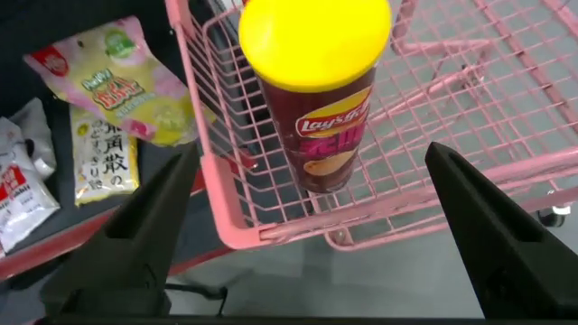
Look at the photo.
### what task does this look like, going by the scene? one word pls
Shopping

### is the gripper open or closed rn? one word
Open

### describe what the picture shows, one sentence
An open gripper is over a pink wire basket holding a dark red can with a yellow lid, with several colorful packets lying on a dark surface to the left.

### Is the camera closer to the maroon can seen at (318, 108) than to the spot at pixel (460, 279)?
yes

